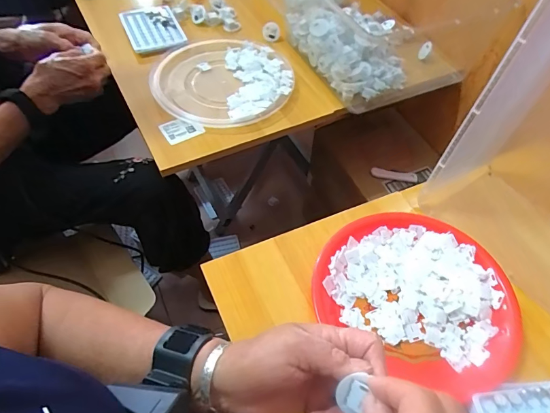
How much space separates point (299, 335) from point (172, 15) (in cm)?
72.8

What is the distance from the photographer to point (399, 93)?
694 mm

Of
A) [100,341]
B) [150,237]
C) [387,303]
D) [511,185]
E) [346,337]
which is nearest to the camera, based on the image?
[346,337]

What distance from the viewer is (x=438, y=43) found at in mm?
772

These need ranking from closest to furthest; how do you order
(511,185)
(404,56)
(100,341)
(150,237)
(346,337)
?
(346,337)
(100,341)
(511,185)
(150,237)
(404,56)

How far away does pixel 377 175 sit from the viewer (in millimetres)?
809

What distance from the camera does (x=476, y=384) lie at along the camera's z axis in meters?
0.377

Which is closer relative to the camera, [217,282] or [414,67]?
[217,282]

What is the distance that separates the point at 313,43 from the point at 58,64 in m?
0.410

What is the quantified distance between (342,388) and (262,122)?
1.478 ft

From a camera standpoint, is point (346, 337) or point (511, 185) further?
point (511, 185)

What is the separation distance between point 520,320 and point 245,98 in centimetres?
50.9

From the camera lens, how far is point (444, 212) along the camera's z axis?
0.521m

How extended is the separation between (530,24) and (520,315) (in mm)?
302

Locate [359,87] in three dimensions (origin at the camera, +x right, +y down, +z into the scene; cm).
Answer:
(14.6, -20.1, 67.3)

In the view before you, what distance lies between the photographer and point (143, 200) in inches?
23.95

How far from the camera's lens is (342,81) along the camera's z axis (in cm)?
66.3

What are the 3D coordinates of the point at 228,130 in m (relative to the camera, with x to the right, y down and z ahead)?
(-0.073, -0.115, 0.615)

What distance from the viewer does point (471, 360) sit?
0.396 meters

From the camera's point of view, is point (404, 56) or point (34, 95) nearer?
point (34, 95)

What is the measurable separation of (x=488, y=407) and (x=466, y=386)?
0.029 m

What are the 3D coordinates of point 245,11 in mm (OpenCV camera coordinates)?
(-63, -419, 879)

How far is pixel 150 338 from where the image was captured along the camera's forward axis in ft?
0.990
